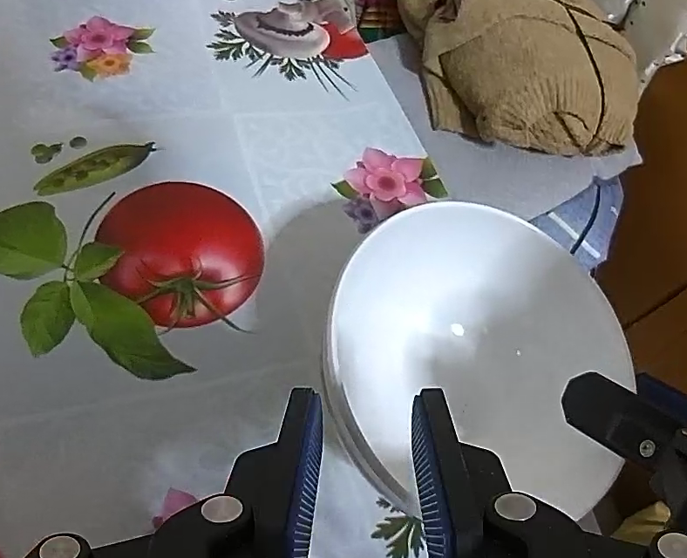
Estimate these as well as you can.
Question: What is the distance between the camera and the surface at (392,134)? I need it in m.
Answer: Somewhere near 0.273 m.

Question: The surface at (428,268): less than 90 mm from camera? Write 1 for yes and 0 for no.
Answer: 0

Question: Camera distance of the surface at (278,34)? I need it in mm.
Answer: I'd estimate 293 mm.

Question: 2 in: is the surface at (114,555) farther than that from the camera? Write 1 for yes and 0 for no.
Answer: 1

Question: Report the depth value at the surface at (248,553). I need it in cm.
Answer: The surface at (248,553) sits about 7.5 cm away.

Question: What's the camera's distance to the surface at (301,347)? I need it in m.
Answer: Somewhere near 0.202 m.

